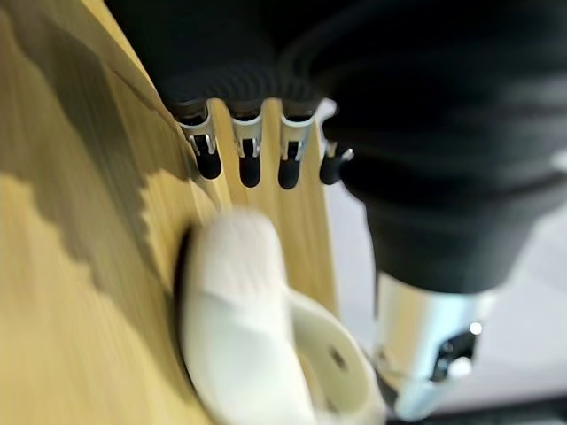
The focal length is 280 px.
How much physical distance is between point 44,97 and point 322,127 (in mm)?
65

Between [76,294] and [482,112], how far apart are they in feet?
0.296

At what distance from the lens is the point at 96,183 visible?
2.95 inches

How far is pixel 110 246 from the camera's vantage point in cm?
7.7

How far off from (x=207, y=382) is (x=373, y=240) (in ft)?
0.258

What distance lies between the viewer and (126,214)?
0.085 m

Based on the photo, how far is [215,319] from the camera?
0.071 metres

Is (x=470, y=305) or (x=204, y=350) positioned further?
(x=204, y=350)

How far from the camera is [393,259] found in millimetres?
61

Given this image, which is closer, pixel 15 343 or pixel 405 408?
pixel 15 343

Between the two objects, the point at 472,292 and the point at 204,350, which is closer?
the point at 472,292

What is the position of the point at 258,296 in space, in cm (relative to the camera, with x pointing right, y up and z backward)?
(-0.9, -1.8, -7.7)

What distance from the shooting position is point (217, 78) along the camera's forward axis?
53mm

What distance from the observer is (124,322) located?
0.078 m

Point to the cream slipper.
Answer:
(240, 328)

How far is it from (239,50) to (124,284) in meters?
0.070

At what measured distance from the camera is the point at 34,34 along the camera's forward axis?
6.1 cm

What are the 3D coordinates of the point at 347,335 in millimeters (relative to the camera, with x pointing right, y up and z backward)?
(22, -40, -105)
